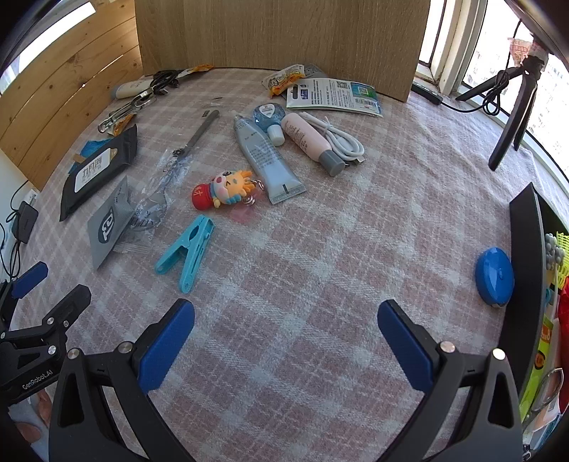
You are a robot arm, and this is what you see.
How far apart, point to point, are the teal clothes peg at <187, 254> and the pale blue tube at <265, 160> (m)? About 0.094 meters.
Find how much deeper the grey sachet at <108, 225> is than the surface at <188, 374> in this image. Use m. About 0.045 meters.
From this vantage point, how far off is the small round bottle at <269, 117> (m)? About 0.180 meters.
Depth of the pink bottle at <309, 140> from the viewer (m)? About 0.162 meters.
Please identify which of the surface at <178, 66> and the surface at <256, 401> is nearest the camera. The surface at <256, 401>.
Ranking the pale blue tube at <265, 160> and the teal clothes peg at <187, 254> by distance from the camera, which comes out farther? The pale blue tube.
